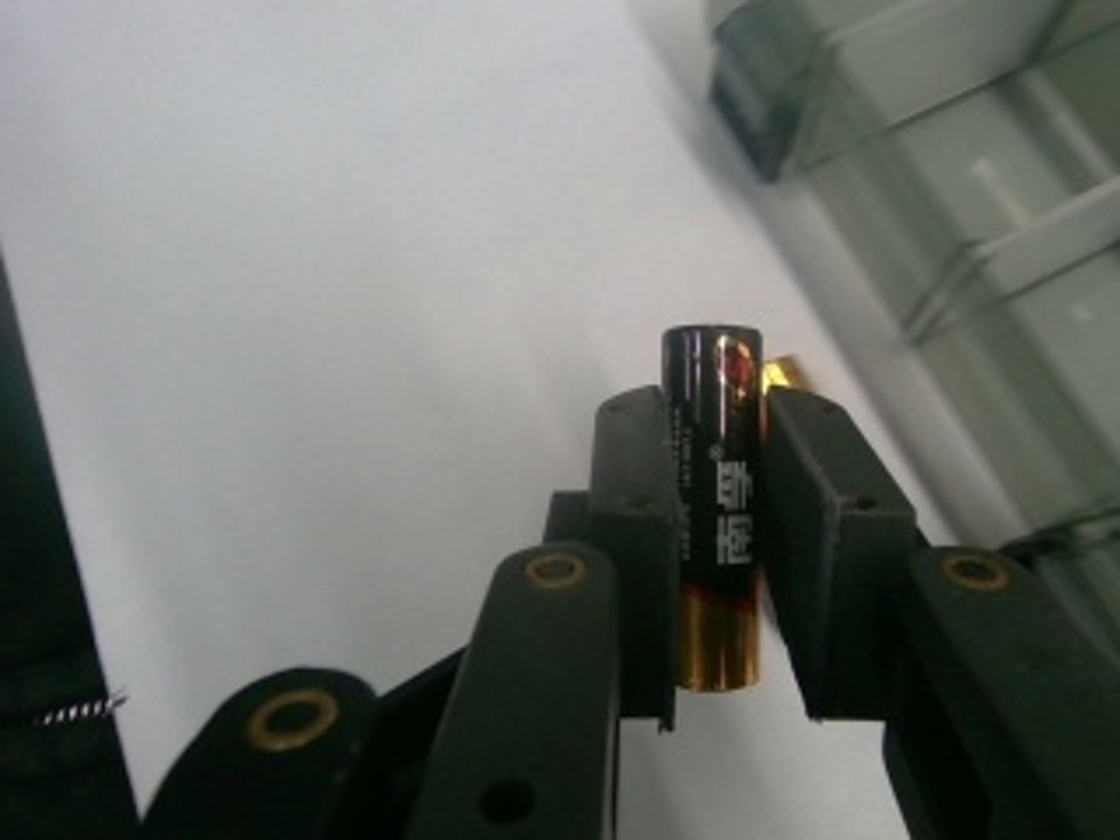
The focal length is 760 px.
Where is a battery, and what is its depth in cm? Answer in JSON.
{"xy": [712, 351], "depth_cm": 10.5}
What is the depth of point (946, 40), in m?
0.154
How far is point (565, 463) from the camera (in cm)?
16.4
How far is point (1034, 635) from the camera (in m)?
0.061
